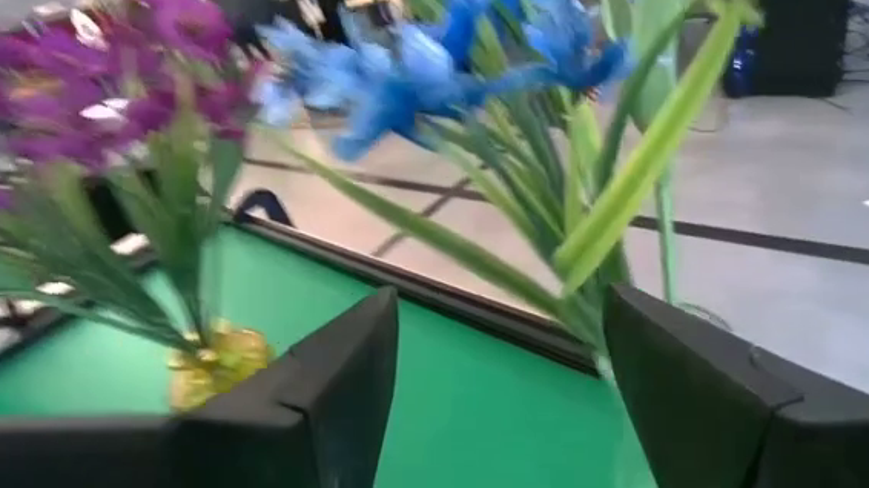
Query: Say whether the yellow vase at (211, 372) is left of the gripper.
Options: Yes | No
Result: Yes
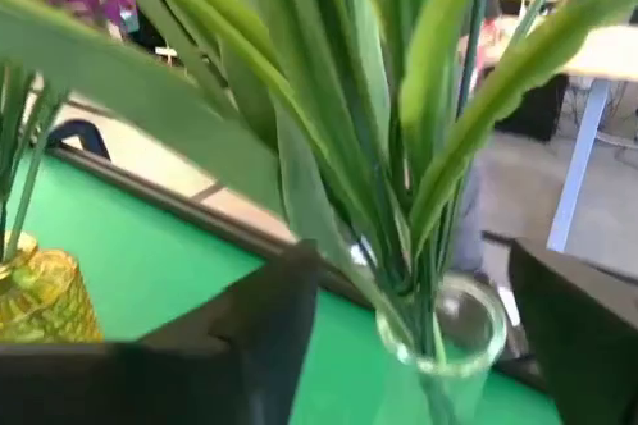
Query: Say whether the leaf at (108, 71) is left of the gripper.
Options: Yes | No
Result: Yes
